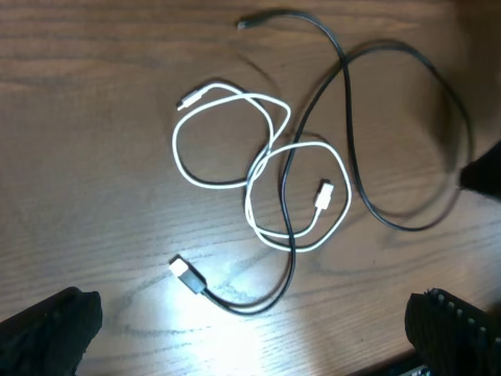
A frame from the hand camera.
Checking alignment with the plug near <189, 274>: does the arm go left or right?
Left

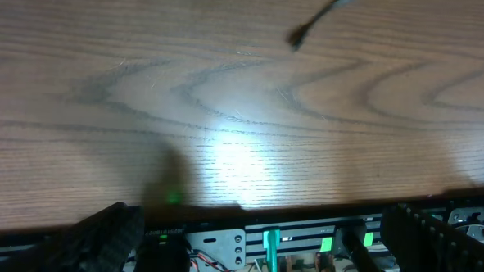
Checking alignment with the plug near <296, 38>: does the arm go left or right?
Right

